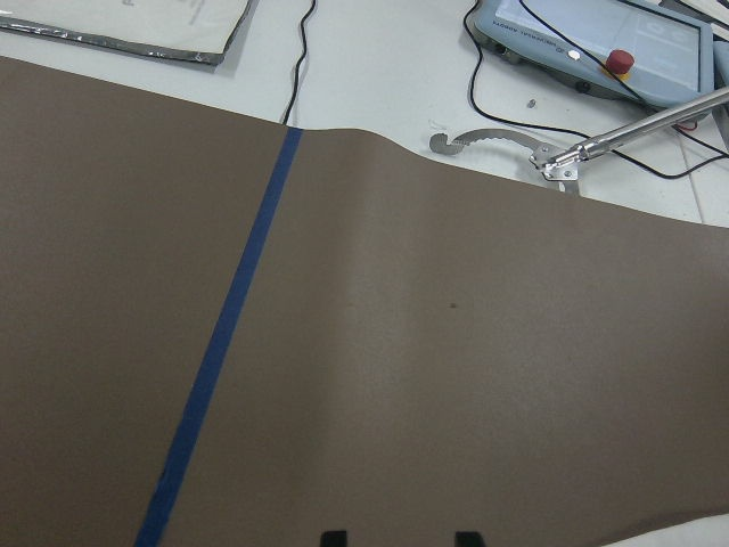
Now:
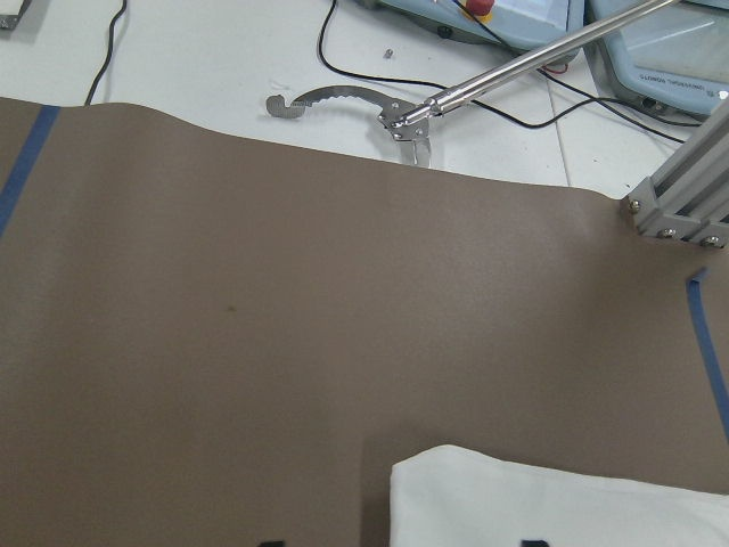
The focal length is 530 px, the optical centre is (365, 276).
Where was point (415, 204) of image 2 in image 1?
[598, 232]
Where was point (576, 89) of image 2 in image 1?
[709, 145]
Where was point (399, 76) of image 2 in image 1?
[542, 124]
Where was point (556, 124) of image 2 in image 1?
[690, 177]
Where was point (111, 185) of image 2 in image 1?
[348, 195]
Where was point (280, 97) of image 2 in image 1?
[444, 135]
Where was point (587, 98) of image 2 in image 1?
[719, 154]
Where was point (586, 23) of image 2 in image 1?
[716, 86]
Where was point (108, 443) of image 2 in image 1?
[369, 403]
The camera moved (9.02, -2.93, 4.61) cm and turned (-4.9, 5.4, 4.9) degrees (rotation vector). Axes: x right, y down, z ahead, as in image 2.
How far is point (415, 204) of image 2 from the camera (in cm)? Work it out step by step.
In image 1: (598, 232)
Lens distortion: small
With the camera's turn undone = (598, 232) rotated by (4.9, -5.4, -4.9) degrees = (537, 171)
Disparity in x = 537 - 415 = 122 px
Pixels from centre = 537 - 365 = 172 px
Depth = (focal length * move right - pixels from centre * move ahead) / disparity = (530 * 9.02 - 172 * 4.61) / 122 = (4780.6 - 792.92) / 122 = 3987.68 / 122 = 32.7 cm
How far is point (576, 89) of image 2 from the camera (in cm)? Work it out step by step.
In image 1: (709, 145)
Lens distortion: small
With the camera's turn undone = (709, 145) rotated by (4.9, -5.4, -4.9) degrees = (636, 78)
Disparity in x = 636 - 576 = 60 px
Pixels from centre = 636 - 365 = 271 px
Depth = (focal length * move right - pixels from centre * move ahead) / disparity = (530 * 9.02 - 271 * 4.61) / 60 = (4780.6 - 1249.31) / 60 = 3531.29 / 60 = 58.9 cm
